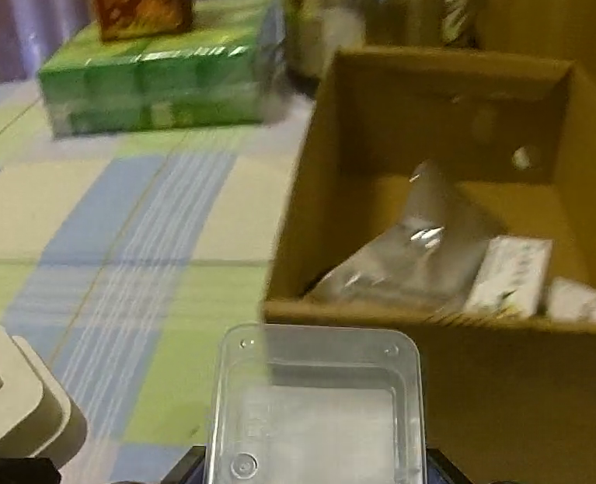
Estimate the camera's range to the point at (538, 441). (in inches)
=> 9.7 inches
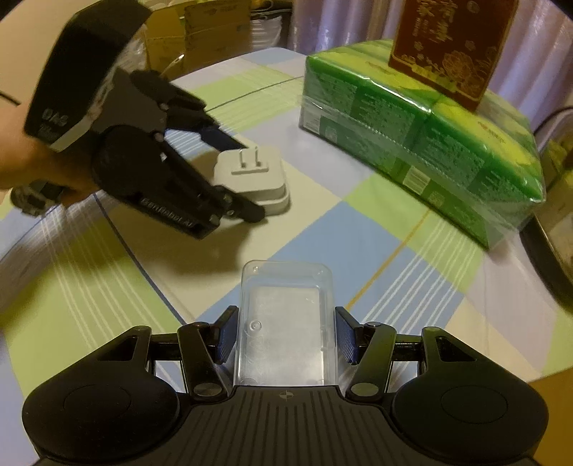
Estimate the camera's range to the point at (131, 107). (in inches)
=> 4.3 inches
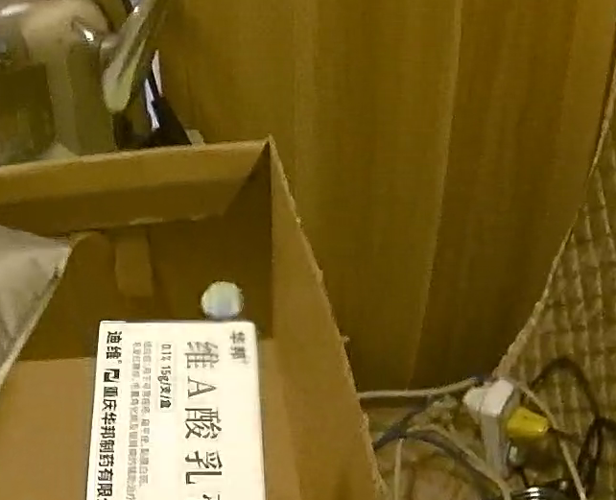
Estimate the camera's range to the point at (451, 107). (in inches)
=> 29.7 inches
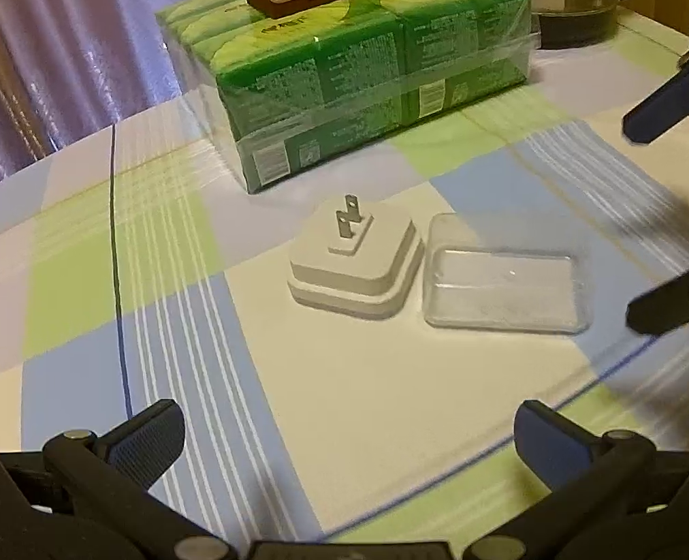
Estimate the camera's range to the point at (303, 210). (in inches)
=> 13.0 inches
